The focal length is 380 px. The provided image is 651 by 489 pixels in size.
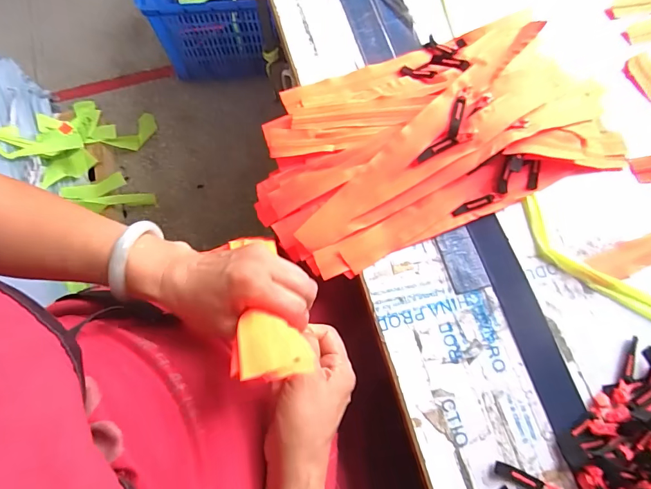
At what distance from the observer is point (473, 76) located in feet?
1.361

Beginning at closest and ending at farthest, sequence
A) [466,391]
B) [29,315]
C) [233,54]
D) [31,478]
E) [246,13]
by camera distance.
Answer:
1. [31,478]
2. [29,315]
3. [466,391]
4. [246,13]
5. [233,54]

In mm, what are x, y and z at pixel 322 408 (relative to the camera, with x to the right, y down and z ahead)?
(-2, 126, 292)

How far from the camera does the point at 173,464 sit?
0.243 m

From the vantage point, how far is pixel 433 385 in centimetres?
37.3

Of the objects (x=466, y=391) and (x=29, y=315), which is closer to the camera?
(x=29, y=315)

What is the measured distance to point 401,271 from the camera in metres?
0.409

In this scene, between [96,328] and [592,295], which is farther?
[592,295]

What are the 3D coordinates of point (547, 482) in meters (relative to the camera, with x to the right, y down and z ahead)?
(0.199, 0.214, 0.343)

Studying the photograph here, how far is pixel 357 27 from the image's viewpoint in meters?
0.513

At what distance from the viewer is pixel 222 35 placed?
4.069 ft

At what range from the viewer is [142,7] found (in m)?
1.100

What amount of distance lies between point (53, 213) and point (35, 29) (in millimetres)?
1825

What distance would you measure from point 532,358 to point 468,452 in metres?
0.111

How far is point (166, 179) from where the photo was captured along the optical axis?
1260 mm

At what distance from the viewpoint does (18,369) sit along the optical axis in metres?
0.179

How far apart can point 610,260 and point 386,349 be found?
10.25 inches

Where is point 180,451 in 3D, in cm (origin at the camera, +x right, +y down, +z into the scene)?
(-9.6, 13.7, 25.2)

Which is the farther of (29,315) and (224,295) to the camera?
(224,295)

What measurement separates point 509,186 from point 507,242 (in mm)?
63

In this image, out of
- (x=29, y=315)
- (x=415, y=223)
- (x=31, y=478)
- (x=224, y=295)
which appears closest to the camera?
(x=31, y=478)

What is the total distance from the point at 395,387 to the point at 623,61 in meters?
0.503

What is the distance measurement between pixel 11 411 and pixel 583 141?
0.542 metres
